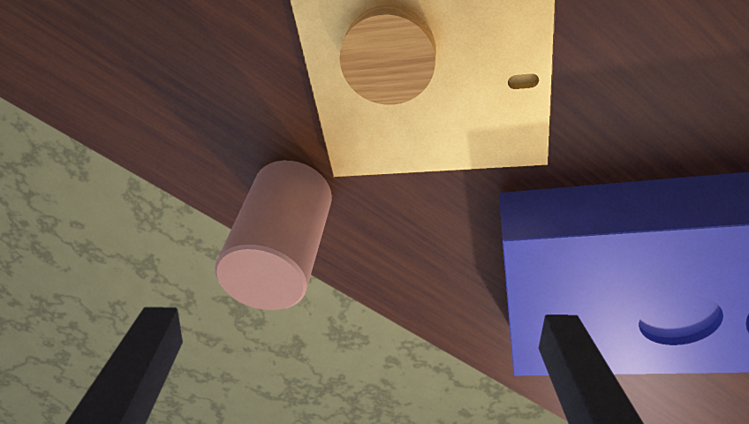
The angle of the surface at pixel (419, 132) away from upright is 90°.
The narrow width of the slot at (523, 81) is 0.6 centimeters.
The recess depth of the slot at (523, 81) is 0.5 centimeters.
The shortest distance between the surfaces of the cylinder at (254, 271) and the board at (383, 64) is 0.9 centimeters.
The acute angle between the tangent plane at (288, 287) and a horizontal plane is 0°.
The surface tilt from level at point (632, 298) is 0°.
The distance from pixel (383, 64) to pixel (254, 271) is 10.0 centimeters.
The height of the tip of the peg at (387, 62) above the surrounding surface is 1.0 centimeters.
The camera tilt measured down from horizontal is 49°.
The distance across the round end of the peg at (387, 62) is 3.7 centimeters.
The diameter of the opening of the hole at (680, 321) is 3.6 centimeters.
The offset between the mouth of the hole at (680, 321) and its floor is 0.5 centimeters.
